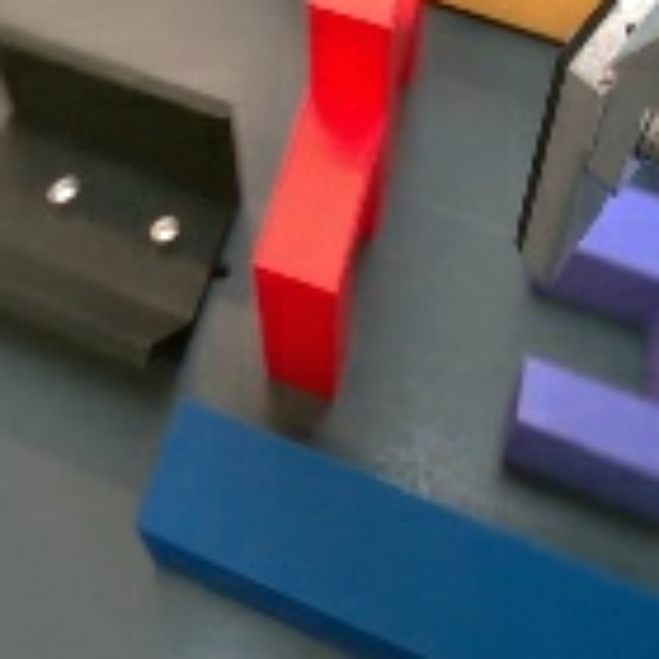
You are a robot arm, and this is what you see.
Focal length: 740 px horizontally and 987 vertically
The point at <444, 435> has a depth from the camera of 30.1 cm.
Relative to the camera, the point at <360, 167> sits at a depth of 26.5 cm.
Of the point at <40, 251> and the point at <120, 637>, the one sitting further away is the point at <40, 251>.
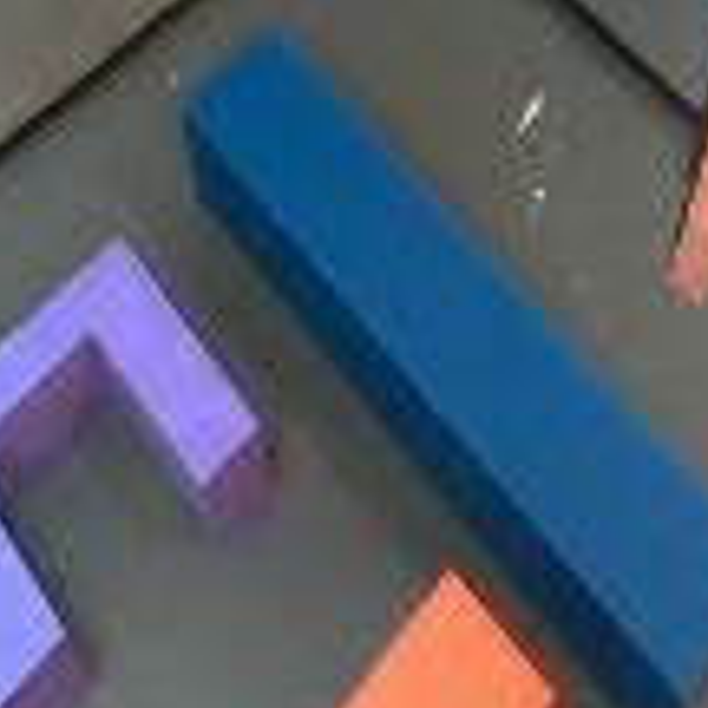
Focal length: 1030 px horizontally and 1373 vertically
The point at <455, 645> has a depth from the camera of 22.2 cm.
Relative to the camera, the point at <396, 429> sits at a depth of 31.2 cm.
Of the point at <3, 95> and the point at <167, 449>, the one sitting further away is the point at <3, 95>.
